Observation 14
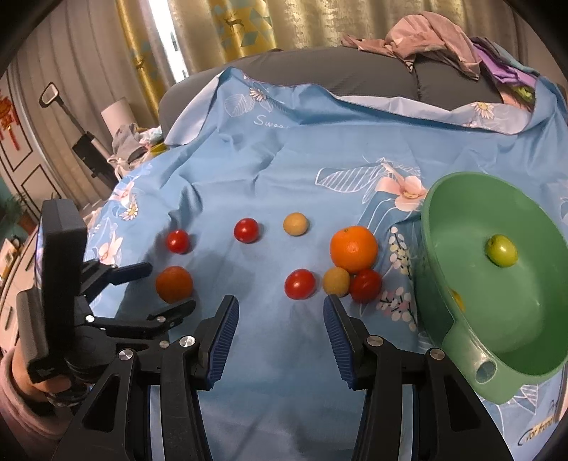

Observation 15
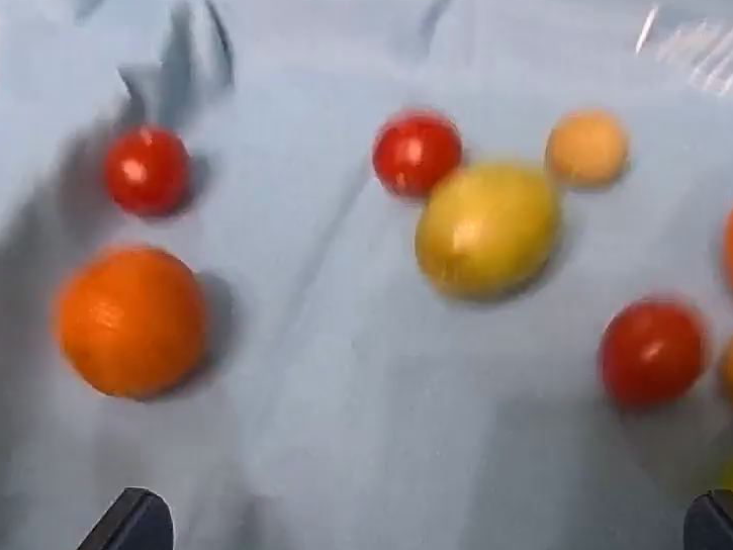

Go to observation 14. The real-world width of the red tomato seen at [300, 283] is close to 0.028 m.
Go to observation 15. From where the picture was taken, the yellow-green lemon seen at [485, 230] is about 0.158 m away.
